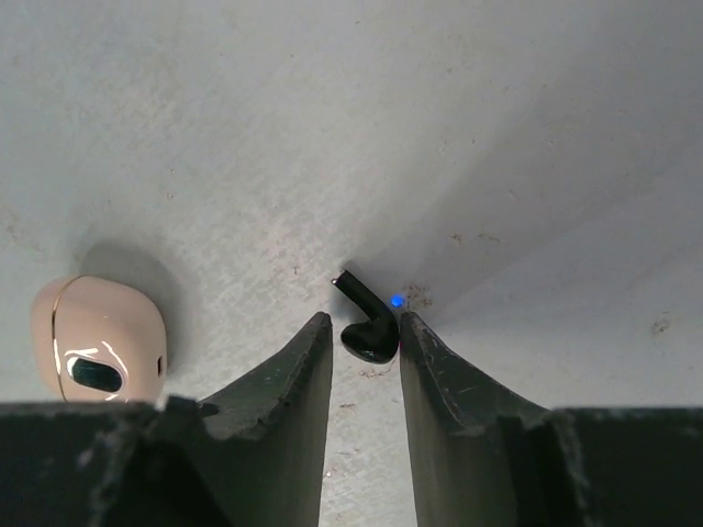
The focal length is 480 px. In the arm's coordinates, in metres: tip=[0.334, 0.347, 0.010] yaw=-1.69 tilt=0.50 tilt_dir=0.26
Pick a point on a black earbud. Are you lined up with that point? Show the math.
Black earbud: pixel (370, 337)
Going straight down, the gripper lands at: (364, 320)
Gap right in the image ~ 0.002 m
Gap up in the image ~ -0.005 m
Image right, in the arm's axes = (cos(yaw), sin(yaw)) = (cos(-1.69), sin(-1.69)) = (-0.119, -0.993)
Image up, in the arm's axes = (-sin(yaw), cos(yaw)) = (0.993, -0.119)
Move = gap right * image right + gap up * image up = 0.002 * (-0.119, -0.993) + (-0.005) * (0.993, -0.119) = (-0.005, -0.001) m
New position = tip + move = (0.334, 0.347) + (-0.005, -0.001) = (0.329, 0.346) m
Distance to move = sqrt((-0.005)**2 + (-0.001)**2) = 0.005 m
Lined up (within 0.02 m)? 0.005 < 0.02, so yes
